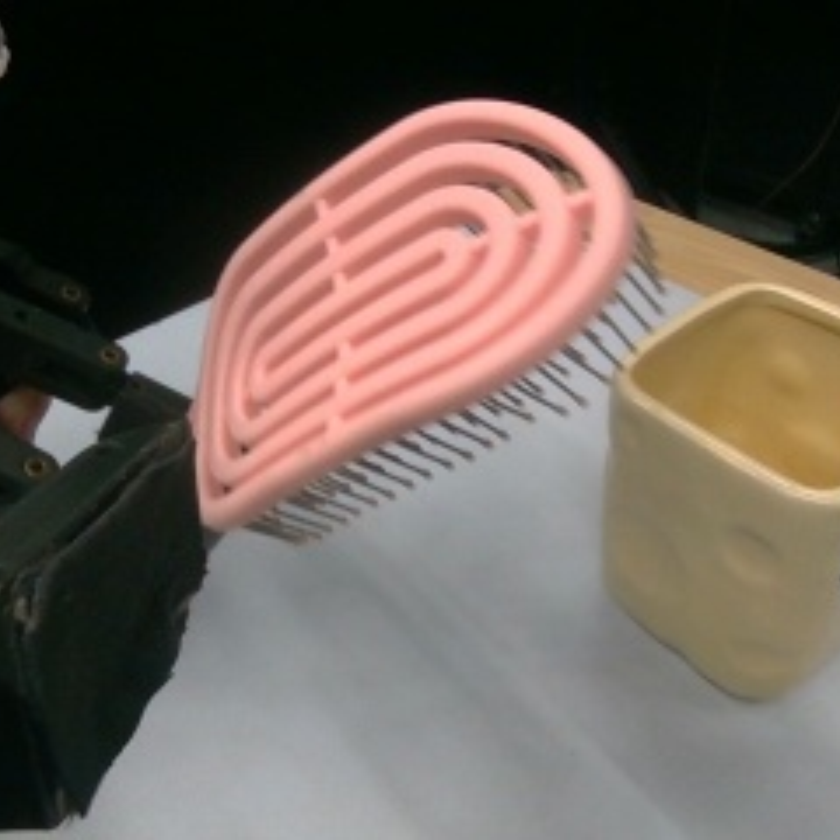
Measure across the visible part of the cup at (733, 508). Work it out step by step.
Actual size ~ 12.8 cm
Edge pixels: (663, 642), (839, 308)
Size in pixels = sqrt((839 - 663)**2 + (642 - 308)**2) = 378 px
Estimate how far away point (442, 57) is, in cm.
124.0
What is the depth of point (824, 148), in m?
1.431
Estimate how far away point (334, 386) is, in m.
0.146
